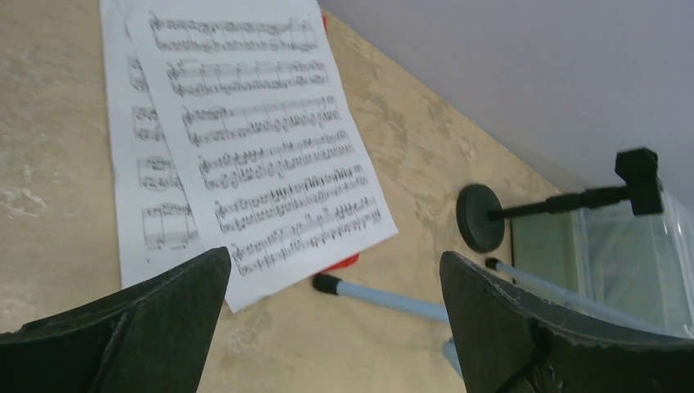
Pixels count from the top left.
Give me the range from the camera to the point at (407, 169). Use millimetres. About 477 millimetres
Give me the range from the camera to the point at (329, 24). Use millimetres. About 440 millimetres
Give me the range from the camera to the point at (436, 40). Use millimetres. About 468 millimetres
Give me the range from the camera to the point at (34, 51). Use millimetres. About 252 millimetres
